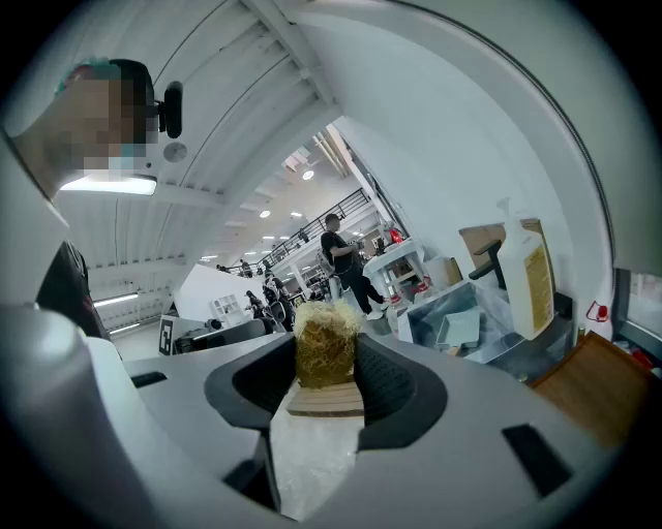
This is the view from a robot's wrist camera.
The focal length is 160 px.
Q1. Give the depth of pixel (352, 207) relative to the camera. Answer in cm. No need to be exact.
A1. Roughly 698 cm from the viewpoint.

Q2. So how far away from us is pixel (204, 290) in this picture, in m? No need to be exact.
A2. Its depth is about 4.24 m.

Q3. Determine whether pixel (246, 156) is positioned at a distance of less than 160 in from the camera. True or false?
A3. True.

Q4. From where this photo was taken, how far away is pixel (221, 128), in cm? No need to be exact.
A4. Looks like 115 cm.

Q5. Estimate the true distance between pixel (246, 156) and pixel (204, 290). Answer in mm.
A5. About 4602 mm, straight-line.

